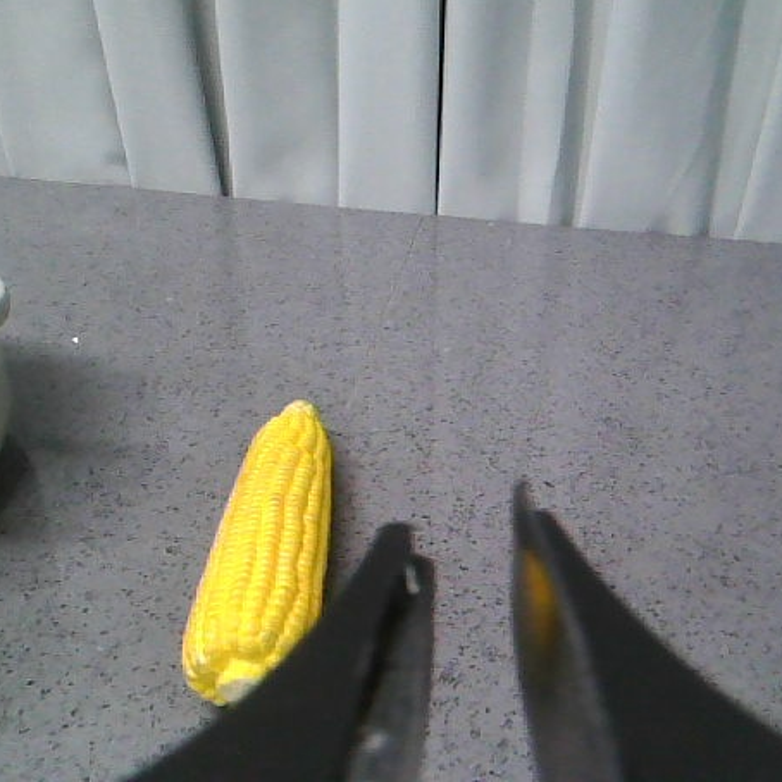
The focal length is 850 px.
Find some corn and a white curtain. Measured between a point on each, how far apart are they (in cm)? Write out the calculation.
Corn: at (266, 550), depth ≈ 34.4 cm
White curtain: at (459, 76), depth ≈ 70.4 cm
Offset across the image ≈ 31.7 cm
Depth offset = 70.4 - 34.4 = 36.0 cm
Straight-line distance = √(offset across the image² + depth offset²) = √(31.7² + 36.0²) = 48.0 cm
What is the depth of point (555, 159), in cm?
73.6
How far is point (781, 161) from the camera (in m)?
0.72
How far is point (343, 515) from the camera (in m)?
0.43
